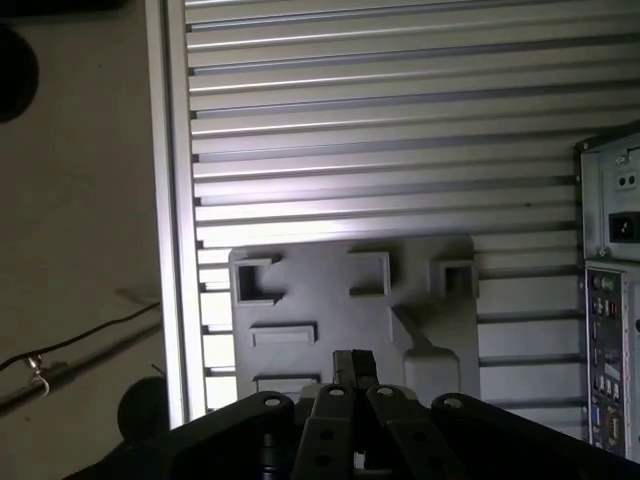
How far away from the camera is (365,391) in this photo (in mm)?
128

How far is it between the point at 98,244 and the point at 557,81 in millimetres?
1240

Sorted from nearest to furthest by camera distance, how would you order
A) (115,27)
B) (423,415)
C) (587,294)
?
(423,415), (587,294), (115,27)

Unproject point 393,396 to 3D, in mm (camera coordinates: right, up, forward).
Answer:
(22, -46, 118)

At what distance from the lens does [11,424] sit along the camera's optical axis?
124.1cm

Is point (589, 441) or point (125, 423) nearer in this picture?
point (589, 441)

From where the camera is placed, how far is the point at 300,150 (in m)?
0.36

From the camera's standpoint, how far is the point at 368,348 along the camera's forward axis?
1.146ft

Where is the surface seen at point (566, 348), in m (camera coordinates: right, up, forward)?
(0.217, -0.092, 0.346)

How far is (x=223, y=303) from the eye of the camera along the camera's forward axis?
364mm

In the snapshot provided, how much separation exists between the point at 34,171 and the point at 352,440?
1.45 m

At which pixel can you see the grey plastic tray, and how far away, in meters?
(330, 301), 0.350 meters

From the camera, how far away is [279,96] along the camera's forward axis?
0.35 meters

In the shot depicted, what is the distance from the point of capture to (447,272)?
1.089 feet

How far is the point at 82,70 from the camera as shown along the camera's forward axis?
1182 mm

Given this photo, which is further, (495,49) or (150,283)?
(150,283)

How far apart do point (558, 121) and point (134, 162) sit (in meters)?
1.14

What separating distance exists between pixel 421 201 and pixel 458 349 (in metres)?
0.14
